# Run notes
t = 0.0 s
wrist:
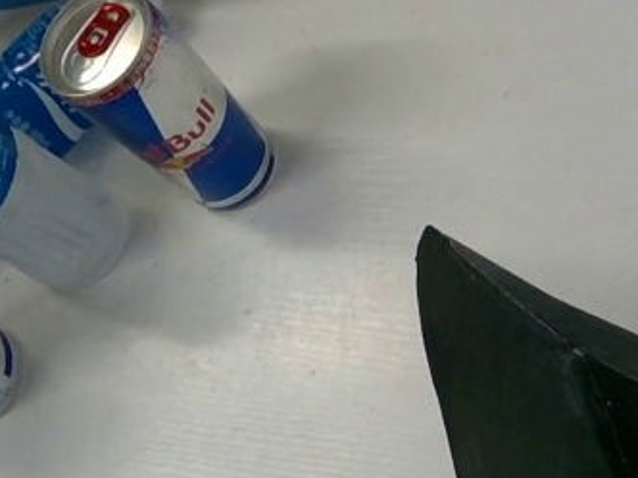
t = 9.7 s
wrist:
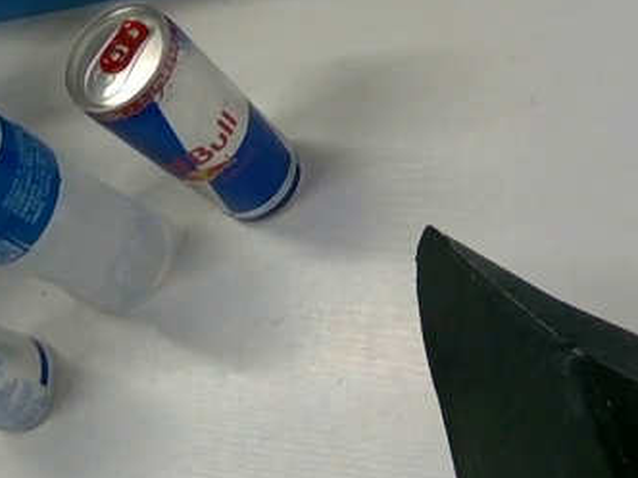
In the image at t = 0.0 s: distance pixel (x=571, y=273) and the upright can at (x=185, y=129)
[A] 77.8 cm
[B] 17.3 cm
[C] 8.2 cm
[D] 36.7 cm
B
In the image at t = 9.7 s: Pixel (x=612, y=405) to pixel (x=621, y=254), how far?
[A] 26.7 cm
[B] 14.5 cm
A
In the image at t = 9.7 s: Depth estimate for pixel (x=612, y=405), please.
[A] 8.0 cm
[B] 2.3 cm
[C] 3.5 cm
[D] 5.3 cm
A
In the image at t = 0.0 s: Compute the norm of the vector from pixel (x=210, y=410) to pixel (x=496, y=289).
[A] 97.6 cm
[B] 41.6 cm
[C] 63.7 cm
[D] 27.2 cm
D
